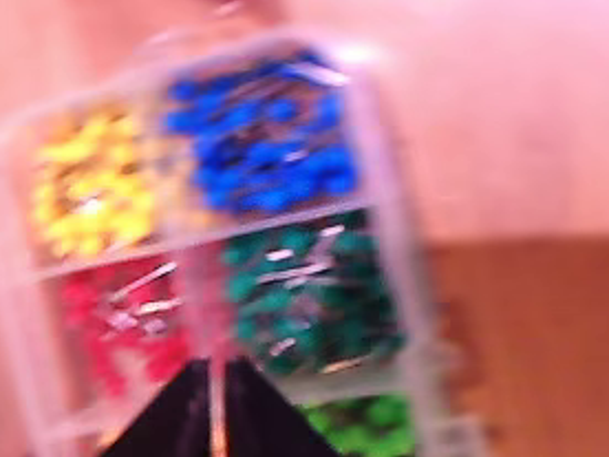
Find the distance between the spot at (601, 47) and the camera.
0.141 m
please estimate depth for the spot at (607, 257)
0.146 m
Based on this photo, what's the distance between the spot at (14, 186) and the spot at (76, 80)?
0.021 m
how far is it the spot at (607, 257) to the spot at (601, 47)
0.029 m
What depth does the camera see the spot at (323, 173) at?
0.147 m
What's the length of the vector from the spot at (69, 204) to the spot at (208, 126)?
0.028 m
